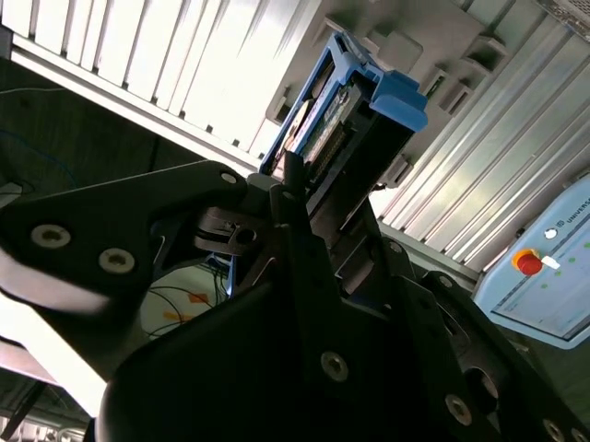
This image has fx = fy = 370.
foreground pick, the disk seen at column 345, row 98 vs the point at column 270, row 75: The disk seen at column 345, row 98
viewer distance to the point at column 275, row 236: 102 mm
the point at column 113, row 60 z-depth: 455 mm
which nearer the point at column 234, row 145 or the point at column 379, row 258: The point at column 379, row 258
the point at column 155, row 91 camera distance: 474 mm
the point at column 572, row 142 camera depth: 468 mm
